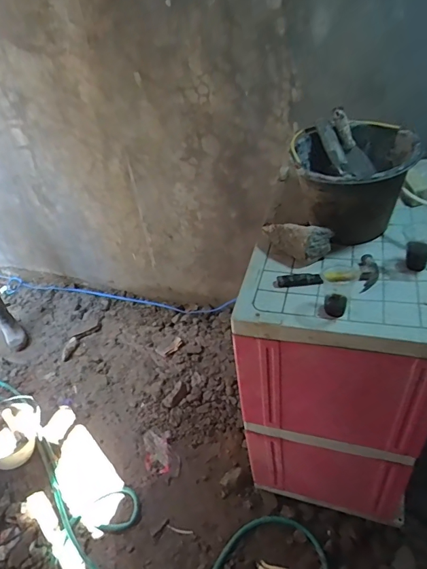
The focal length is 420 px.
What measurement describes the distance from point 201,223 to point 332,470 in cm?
109.3

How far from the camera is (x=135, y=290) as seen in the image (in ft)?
7.651

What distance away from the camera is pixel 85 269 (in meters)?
2.406

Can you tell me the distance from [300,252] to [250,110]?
0.678 metres

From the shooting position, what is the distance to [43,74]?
1.633m

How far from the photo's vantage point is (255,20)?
1248 millimetres

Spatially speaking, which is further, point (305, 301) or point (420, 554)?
point (420, 554)

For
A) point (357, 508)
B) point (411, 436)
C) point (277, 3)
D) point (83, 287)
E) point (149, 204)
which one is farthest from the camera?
point (83, 287)

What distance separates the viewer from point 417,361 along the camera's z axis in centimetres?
82.6

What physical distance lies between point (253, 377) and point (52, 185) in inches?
61.90

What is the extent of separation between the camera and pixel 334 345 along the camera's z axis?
0.853 m

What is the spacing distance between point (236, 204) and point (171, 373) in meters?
0.812

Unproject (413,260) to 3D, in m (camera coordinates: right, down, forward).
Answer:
(0.437, -0.052, 0.929)

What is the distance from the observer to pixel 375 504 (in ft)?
4.227

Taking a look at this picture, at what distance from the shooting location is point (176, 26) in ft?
4.400

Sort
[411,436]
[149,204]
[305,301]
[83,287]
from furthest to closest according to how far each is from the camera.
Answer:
[83,287]
[149,204]
[411,436]
[305,301]

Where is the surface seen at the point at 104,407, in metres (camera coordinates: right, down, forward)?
(-0.486, 0.546, 1.809)

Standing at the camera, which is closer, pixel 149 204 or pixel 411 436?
pixel 411 436

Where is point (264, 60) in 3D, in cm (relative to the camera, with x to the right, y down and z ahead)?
(15.5, -68.1, 130.6)

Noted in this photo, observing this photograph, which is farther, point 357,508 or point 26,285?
point 26,285

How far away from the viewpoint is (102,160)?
5.907 feet

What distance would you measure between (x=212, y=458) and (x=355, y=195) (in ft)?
3.793

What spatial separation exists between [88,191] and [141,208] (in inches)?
11.36
